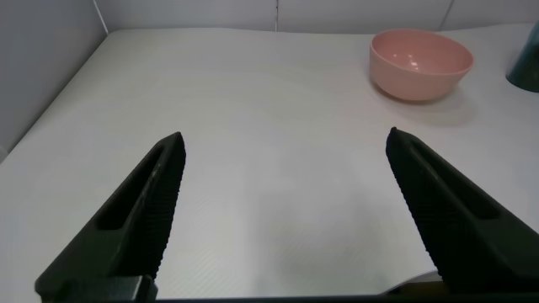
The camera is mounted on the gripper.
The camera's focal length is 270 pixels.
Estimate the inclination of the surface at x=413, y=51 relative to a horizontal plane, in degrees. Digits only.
76

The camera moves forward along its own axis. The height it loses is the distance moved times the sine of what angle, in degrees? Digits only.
46

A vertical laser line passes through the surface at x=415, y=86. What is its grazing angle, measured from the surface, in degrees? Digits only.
20

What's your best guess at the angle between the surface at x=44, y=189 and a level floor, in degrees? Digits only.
0

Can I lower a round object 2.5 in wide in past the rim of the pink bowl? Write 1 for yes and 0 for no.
1

